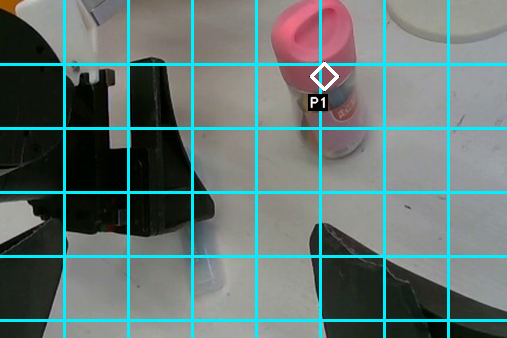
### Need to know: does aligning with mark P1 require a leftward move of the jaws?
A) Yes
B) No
B

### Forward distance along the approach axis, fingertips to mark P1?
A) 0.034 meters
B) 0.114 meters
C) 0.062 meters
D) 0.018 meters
B

